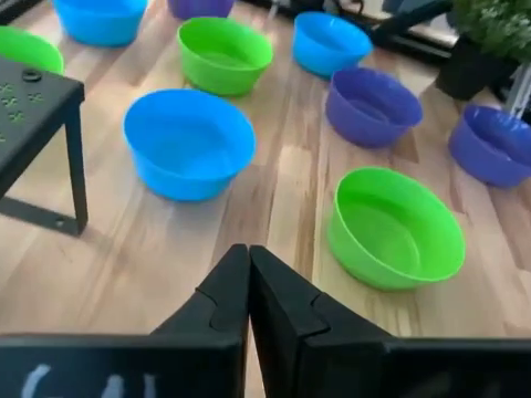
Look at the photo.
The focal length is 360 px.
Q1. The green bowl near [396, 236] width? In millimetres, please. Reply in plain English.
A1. The physical width of the green bowl near [396, 236] comes out to 121 mm.

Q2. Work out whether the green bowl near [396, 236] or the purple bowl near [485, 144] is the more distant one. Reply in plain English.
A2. Out of the green bowl near [396, 236] and the purple bowl near [485, 144], the one further from the camera is the purple bowl.

